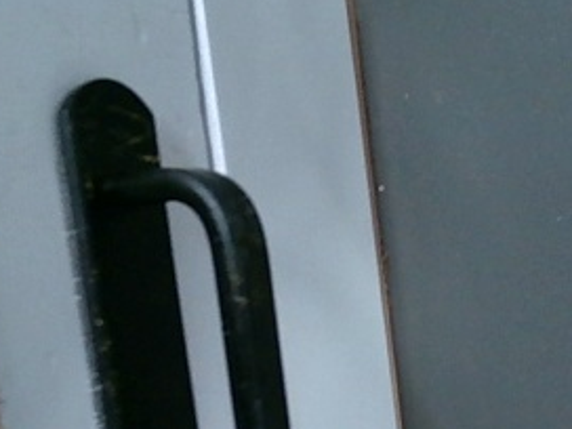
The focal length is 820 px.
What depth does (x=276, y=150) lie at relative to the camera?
0.254 m

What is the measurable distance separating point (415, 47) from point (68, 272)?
0.621ft

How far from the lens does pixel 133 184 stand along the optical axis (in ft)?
0.585

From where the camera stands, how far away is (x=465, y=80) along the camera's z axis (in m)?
0.308

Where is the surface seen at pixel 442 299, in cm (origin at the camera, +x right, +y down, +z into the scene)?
(6.1, 3.3, 31.4)

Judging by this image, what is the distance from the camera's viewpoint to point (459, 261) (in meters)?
0.310

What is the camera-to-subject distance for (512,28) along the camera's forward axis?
30.0cm

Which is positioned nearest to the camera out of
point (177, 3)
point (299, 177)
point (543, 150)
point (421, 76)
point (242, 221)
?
point (242, 221)

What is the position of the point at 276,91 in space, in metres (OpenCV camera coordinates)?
(-0.002, -0.037, 0.259)

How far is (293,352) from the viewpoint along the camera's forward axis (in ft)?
0.806

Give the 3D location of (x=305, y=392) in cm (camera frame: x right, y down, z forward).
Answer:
(0.6, 5.6, 25.1)

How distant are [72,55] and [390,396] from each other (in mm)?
188

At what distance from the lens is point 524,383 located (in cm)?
29.9

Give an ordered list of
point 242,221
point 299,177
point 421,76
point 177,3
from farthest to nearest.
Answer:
point 421,76 > point 299,177 > point 177,3 > point 242,221

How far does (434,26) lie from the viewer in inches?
12.34

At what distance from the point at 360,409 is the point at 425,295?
0.184ft

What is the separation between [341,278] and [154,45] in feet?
0.369

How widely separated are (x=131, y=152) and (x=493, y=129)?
0.160 meters

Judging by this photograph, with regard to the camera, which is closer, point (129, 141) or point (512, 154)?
point (129, 141)

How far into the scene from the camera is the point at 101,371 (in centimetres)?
17.3

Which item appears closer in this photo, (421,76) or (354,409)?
(354,409)

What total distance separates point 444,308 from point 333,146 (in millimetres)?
77
